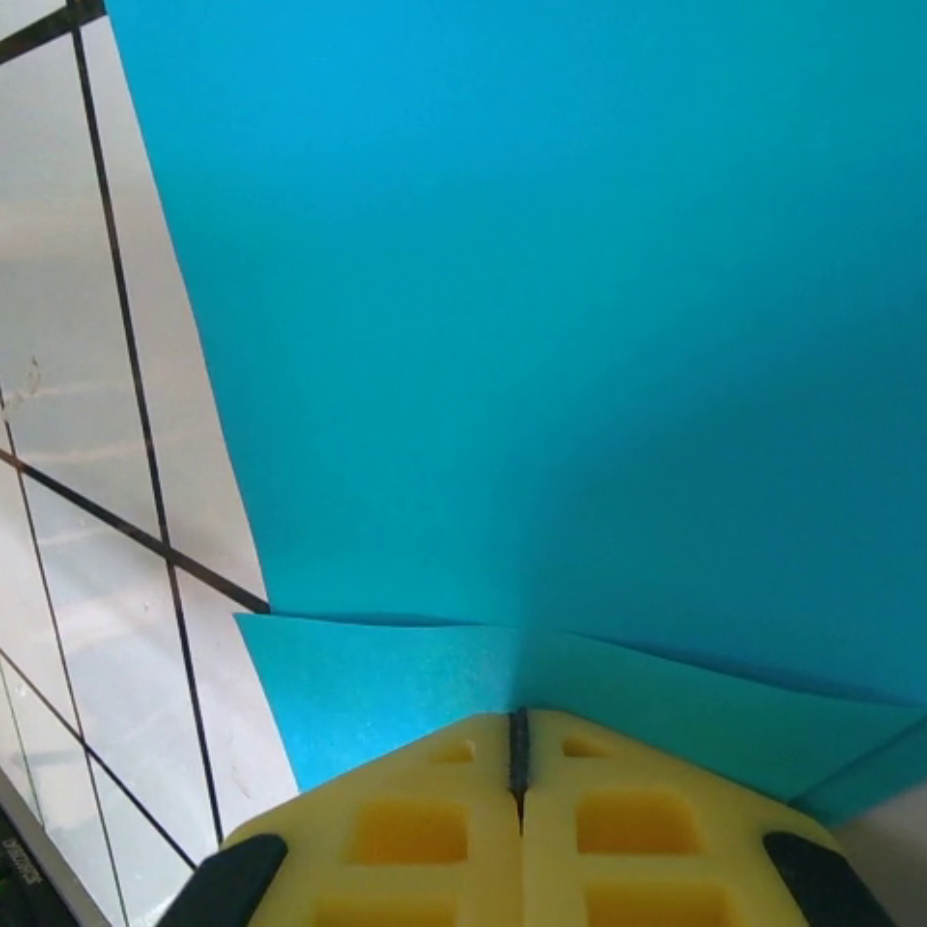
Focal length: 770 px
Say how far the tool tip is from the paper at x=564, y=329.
The paper at x=564, y=329 sits 2.0 inches from the gripper's fingertips.

